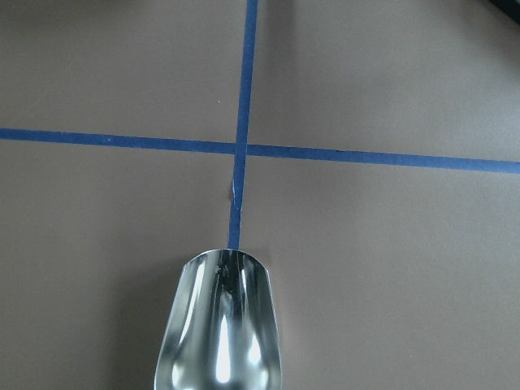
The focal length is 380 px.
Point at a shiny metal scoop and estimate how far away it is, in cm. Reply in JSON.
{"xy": [221, 335], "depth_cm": 30.7}
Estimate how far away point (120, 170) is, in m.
0.34
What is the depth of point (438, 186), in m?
0.33
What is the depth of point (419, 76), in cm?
33.9
